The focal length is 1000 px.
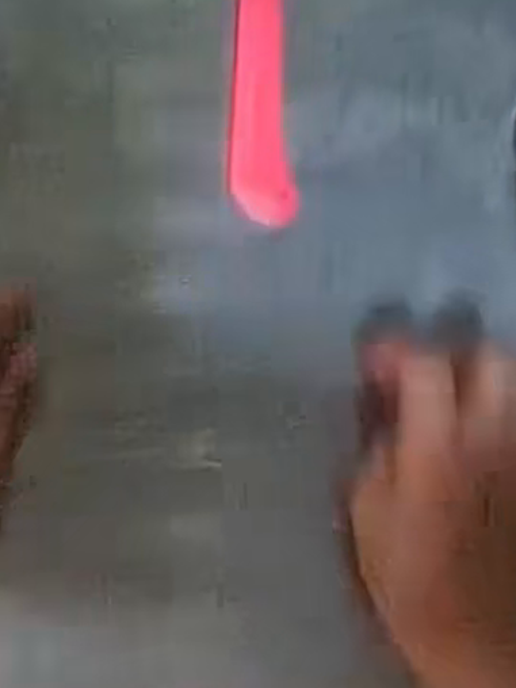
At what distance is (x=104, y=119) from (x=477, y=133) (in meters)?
0.192

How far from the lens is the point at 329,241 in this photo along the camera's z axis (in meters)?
0.518

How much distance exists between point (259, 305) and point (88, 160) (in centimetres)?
11.3

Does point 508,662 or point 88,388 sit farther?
point 88,388

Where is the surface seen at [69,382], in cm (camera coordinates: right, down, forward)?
(-9.5, 1.9, 50.0)

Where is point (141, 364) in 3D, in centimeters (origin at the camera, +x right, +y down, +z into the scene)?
(-6.0, 1.1, 50.7)

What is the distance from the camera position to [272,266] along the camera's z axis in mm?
512

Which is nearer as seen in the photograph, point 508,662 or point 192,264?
point 508,662

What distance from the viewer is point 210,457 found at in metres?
0.512

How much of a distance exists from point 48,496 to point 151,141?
18.6cm

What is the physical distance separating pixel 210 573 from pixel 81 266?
6.58 inches

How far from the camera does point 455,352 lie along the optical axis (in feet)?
1.569

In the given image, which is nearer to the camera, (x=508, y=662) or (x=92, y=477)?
(x=508, y=662)

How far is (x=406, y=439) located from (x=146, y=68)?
0.723 feet

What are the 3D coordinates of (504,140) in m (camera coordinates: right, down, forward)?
(0.125, -0.105, 0.529)

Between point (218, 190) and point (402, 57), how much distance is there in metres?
0.117

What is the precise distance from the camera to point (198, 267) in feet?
1.661

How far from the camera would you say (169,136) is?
0.501m

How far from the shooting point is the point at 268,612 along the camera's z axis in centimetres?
50.7

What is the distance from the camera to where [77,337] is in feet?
1.645

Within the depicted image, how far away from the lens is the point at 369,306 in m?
0.524
